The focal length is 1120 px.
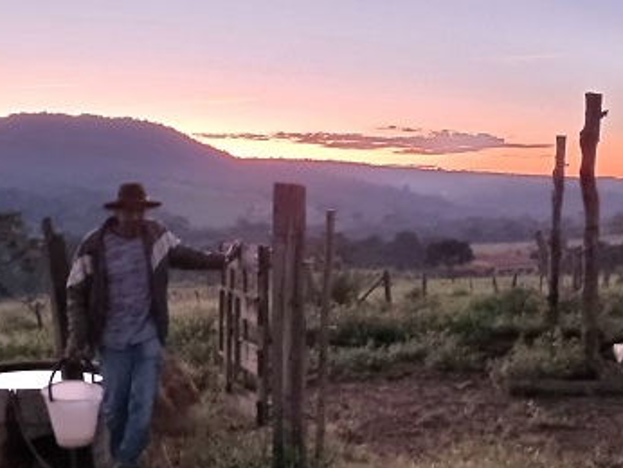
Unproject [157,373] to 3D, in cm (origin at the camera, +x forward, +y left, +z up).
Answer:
(643, 89, -81)

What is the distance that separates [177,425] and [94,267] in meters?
1.73

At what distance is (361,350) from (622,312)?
15.0 feet

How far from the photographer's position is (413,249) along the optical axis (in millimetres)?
65635

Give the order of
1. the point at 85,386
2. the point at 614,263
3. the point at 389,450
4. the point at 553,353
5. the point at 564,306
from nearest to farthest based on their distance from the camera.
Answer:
the point at 85,386 → the point at 389,450 → the point at 553,353 → the point at 564,306 → the point at 614,263

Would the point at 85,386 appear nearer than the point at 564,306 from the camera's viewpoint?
Yes

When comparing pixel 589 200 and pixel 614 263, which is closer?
pixel 589 200

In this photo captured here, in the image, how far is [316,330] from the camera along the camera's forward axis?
13458mm

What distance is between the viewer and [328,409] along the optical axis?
953 centimetres

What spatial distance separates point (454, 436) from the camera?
837cm

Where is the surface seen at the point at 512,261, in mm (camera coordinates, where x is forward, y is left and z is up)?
(61128, -10779, -1531)

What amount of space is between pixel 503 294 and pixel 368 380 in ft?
20.0

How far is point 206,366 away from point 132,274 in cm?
454

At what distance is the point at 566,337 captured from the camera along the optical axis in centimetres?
1252

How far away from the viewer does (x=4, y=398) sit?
6.45 metres

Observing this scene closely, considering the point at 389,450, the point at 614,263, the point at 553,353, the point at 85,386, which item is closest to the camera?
the point at 85,386

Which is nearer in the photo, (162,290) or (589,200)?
(162,290)

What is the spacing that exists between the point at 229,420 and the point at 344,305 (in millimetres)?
9496

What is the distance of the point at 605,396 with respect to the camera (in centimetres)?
1015

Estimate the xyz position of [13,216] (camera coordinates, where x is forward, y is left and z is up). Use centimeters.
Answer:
(4007, 1084, 63)

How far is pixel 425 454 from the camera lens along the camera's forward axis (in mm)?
7671

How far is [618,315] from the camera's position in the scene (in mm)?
14441

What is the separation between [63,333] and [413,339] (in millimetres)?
6444
